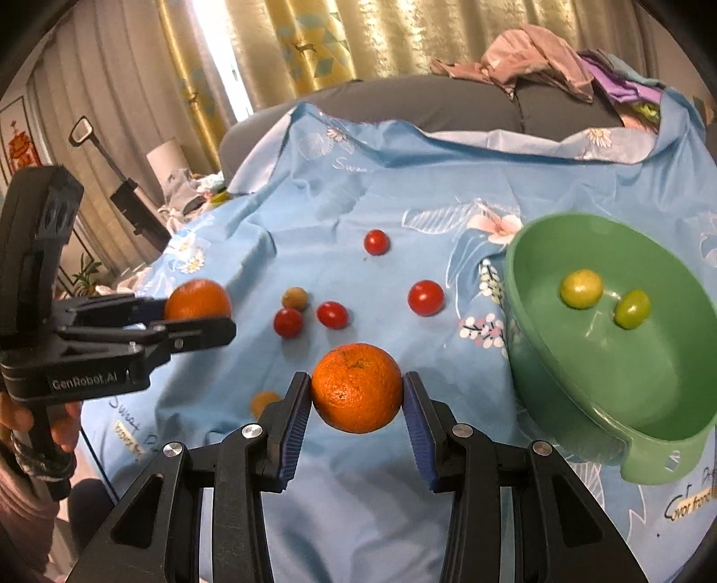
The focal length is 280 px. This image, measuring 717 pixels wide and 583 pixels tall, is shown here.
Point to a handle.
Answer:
[649,462]

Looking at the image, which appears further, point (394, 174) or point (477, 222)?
point (394, 174)

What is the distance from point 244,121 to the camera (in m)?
0.60

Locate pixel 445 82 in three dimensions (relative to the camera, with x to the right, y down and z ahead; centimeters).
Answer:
(19.0, -48.3, 42.5)

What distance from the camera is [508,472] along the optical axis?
0.201 ft

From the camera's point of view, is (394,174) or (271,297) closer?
(271,297)

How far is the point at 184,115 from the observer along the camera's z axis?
2.802 feet

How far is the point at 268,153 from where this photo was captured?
56.3 cm

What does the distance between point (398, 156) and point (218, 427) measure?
542 mm

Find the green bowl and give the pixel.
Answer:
(663,395)

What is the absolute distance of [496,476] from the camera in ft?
0.18

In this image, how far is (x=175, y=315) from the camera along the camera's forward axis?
0.466 ft

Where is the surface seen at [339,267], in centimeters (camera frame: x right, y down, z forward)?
(-2.1, -4.7, 31.9)

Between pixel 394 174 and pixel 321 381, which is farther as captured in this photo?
pixel 394 174

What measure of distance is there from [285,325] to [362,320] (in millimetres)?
71

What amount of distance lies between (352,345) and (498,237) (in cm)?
19.6

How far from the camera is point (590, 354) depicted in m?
0.16

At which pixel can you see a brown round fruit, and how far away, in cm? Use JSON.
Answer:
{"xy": [295, 298], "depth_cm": 27.1}

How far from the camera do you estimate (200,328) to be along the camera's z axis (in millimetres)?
132

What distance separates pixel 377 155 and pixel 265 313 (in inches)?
16.04
